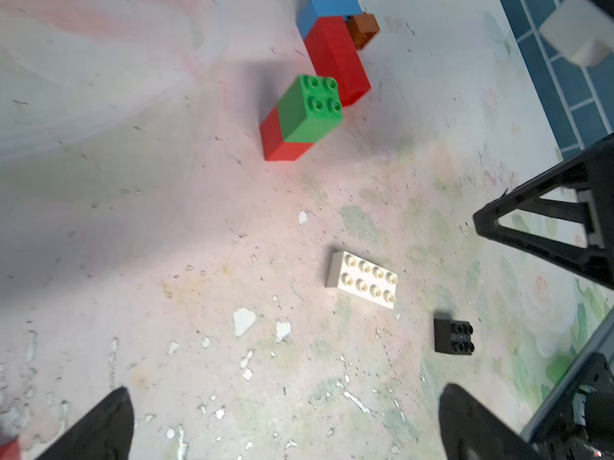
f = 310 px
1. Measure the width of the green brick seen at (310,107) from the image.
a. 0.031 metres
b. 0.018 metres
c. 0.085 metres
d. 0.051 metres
d.
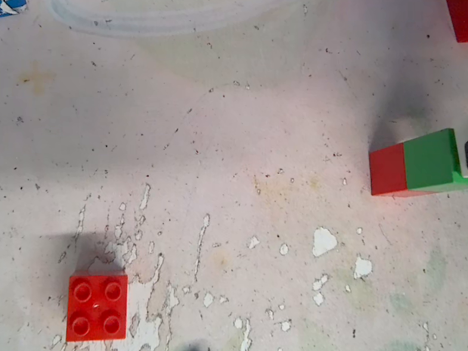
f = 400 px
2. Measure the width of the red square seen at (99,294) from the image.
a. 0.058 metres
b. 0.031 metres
b.
